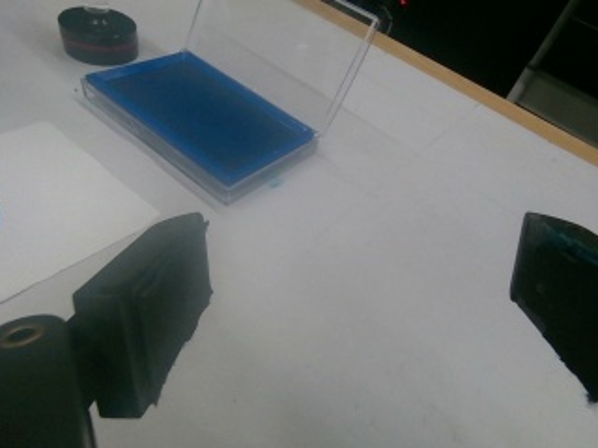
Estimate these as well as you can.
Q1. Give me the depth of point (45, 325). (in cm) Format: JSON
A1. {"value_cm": 6.5}

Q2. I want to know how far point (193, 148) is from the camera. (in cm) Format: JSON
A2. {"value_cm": 24.6}

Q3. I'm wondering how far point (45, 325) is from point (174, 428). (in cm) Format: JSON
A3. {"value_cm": 10.7}

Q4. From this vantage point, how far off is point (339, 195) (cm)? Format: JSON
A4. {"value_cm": 26.5}

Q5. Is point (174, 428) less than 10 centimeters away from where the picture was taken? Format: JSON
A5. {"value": false}

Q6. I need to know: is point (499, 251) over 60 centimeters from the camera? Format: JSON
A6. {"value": false}

